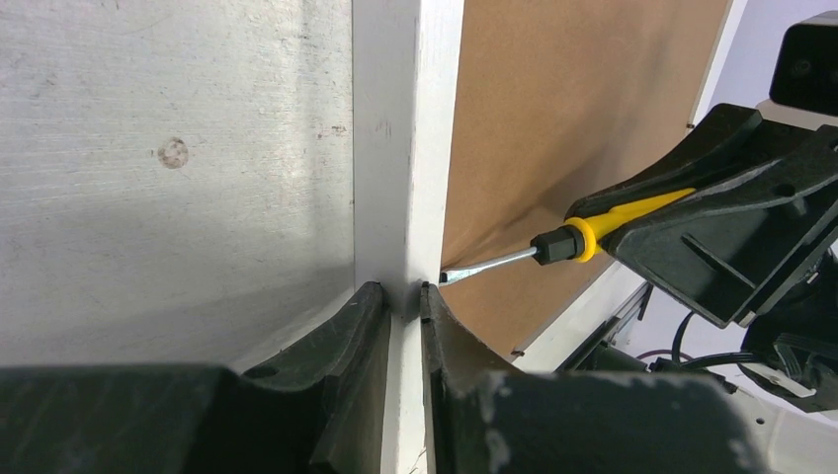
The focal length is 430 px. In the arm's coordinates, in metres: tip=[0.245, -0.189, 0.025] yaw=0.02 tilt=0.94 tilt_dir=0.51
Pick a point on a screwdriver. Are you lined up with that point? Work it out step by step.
Screwdriver: at (568, 242)
Where the gripper would land if lowered straight down: (402, 290)
Error right in the picture ≈ 0.076 m
Error up in the picture ≈ -0.002 m
Picture right, in the arm's axes = (cos(yaw), sin(yaw)) = (cos(0.02), sin(0.02)) = (1.000, 0.020)
Picture up, in the arm's axes = (-sin(yaw), cos(yaw)) = (-0.020, 1.000)
Move = error right * picture right + error up * picture up = 0.076 * (1.000, 0.020) + (-0.002) * (-0.020, 1.000) = (0.076, 0.000) m
New position = tip + move = (0.245, -0.189) + (0.076, 0.000) = (0.321, -0.189) m
Length of the move = sqrt(0.076^2 + 0.000^2) = 0.076 m
Lined up (within 0.02 m)? 0.076 >= 0.02, so no
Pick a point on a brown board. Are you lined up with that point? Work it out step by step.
Brown board: at (583, 69)
Where the gripper would land if lowered straight down: (402, 290)
Error right in the picture ≈ 0.140 m
Error up in the picture ≈ 0.061 m
Picture right, in the arm's axes = (cos(yaw), sin(yaw)) = (cos(0.02), sin(0.02)) = (1.000, 0.020)
Picture up, in the arm's axes = (-sin(yaw), cos(yaw)) = (-0.020, 1.000)
Move = error right * picture right + error up * picture up = 0.140 * (1.000, 0.020) + 0.061 * (-0.020, 1.000) = (0.139, 0.064) m
New position = tip + move = (0.245, -0.189) + (0.139, 0.064) = (0.384, -0.125) m
Length of the move = sqrt(0.139^2 + 0.064^2) = 0.153 m
Lined up (within 0.02 m)? 0.153 >= 0.02, so no
